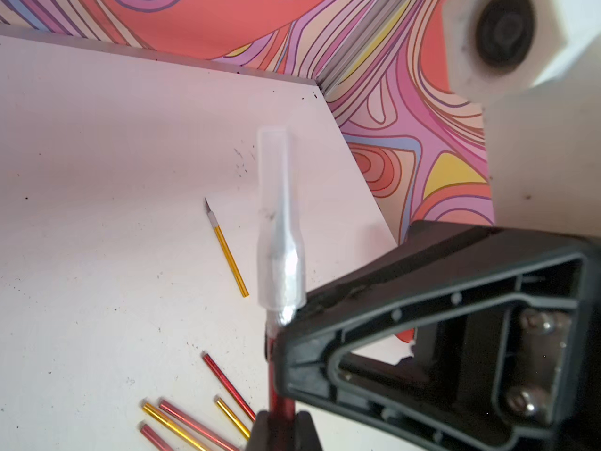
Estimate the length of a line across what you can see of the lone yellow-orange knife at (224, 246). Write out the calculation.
Physical size ≈ 13.2 cm
Edge pixels: (205, 201), (246, 296)
Apparent size = √((246 − 205)² + (296 − 201)²) = 103 px
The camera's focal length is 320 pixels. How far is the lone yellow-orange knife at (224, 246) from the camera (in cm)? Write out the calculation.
Depth = focal length × physical size / apparent size = 320 × 13.2 / 103 = 41.0 cm
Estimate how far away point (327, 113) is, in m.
0.685
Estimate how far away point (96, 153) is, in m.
0.365
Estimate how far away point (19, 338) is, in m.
0.266
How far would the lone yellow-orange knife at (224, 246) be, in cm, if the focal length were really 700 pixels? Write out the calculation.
Depth = focal length × physical size / apparent size = 700 × 13.2 / 103 = 89.7 cm
